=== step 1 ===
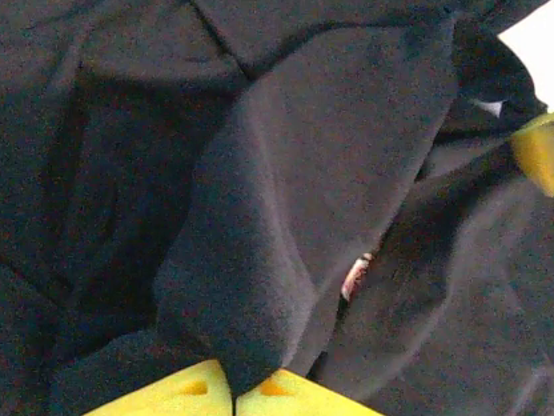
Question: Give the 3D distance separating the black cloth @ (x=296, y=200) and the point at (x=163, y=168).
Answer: 8 centimeters

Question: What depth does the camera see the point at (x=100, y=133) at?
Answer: 27 centimeters

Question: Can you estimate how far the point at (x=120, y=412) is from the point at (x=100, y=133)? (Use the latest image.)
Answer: 22 centimeters

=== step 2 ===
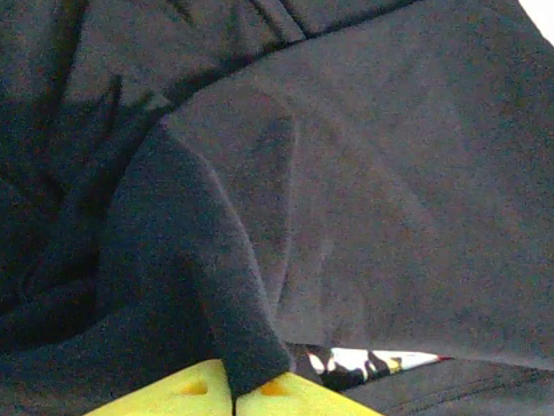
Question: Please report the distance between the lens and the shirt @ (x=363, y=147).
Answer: 28 centimeters

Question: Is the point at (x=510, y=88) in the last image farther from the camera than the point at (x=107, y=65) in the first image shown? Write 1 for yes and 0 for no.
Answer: 1

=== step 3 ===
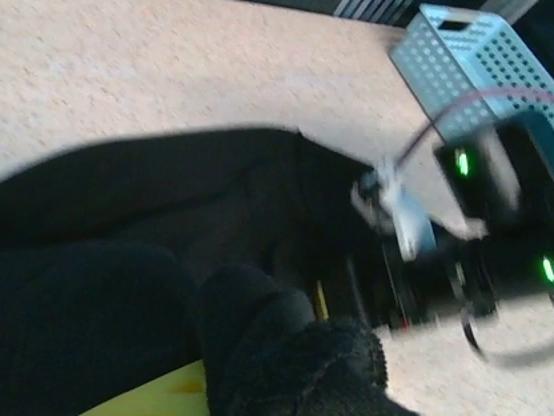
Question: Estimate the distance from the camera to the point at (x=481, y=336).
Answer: 57 centimeters

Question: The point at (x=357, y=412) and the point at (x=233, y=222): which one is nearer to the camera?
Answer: the point at (x=357, y=412)

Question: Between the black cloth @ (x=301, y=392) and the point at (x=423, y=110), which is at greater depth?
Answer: the point at (x=423, y=110)

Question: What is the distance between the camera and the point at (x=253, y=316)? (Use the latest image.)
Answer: 8 centimeters

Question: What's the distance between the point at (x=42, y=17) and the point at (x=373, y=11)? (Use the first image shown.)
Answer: 23 centimeters

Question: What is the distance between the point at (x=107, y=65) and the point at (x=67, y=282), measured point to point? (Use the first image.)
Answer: 12 centimeters

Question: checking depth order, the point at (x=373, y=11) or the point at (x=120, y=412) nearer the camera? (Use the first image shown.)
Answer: the point at (x=120, y=412)

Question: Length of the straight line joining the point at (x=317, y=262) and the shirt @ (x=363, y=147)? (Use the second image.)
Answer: 7 centimeters

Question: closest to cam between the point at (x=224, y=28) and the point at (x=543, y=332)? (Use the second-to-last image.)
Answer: the point at (x=224, y=28)

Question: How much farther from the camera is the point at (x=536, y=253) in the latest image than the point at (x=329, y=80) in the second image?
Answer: 6 centimeters

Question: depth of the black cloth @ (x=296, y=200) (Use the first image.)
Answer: 24 centimeters

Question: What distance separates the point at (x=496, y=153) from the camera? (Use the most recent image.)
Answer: 34 centimeters

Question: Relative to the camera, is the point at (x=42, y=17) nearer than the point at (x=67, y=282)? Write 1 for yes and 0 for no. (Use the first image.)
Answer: 0

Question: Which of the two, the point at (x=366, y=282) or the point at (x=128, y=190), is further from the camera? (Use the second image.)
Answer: the point at (x=366, y=282)

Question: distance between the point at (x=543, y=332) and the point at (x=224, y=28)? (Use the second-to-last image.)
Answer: 24 centimeters

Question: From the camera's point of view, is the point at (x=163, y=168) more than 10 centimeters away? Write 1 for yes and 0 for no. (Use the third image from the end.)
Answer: 1

